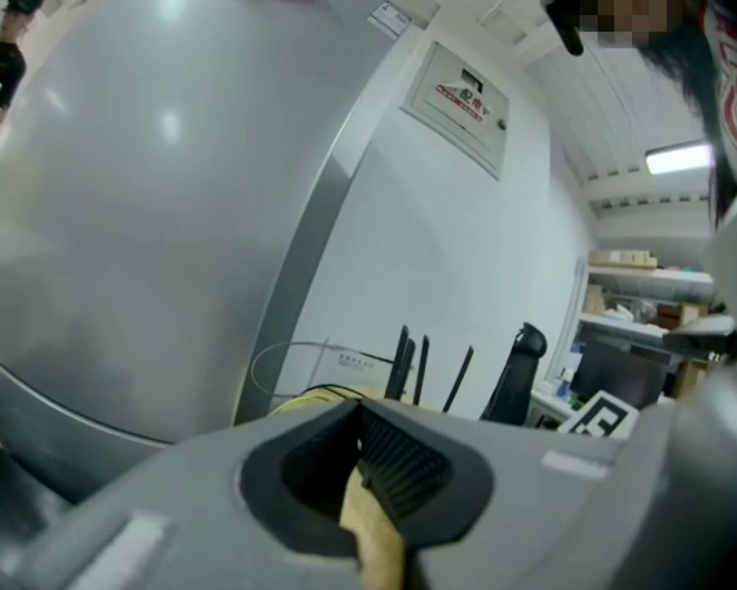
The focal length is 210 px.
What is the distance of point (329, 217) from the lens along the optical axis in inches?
26.07

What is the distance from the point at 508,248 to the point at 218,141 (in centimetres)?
88.4

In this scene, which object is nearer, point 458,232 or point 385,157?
point 385,157

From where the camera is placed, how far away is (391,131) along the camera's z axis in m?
0.528

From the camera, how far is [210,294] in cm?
17.6

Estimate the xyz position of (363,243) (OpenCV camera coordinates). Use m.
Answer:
(-0.012, -0.139, 0.548)

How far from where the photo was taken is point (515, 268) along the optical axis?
0.741 metres

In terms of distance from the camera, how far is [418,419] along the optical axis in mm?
82

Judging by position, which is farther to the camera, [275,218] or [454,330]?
[454,330]

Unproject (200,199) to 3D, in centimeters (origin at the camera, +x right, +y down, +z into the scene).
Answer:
(-16.0, -9.5, 15.4)

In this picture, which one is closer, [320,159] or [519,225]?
[320,159]

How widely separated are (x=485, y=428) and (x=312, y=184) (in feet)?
0.823

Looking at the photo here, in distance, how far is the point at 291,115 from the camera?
179 mm

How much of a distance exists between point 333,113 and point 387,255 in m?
0.397

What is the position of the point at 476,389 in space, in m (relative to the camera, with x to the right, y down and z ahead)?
(0.442, 0.377, 0.762)

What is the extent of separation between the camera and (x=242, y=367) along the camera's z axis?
0.677 feet

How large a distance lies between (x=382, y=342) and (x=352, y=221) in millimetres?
353

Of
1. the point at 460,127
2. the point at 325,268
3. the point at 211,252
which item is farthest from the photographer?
the point at 460,127

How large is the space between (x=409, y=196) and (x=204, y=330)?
58.3cm

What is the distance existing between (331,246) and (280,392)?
0.432 metres

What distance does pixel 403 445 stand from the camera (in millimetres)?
71

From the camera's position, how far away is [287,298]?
643mm

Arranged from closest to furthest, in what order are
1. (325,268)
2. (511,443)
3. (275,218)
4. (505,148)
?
(511,443) < (275,218) < (325,268) < (505,148)
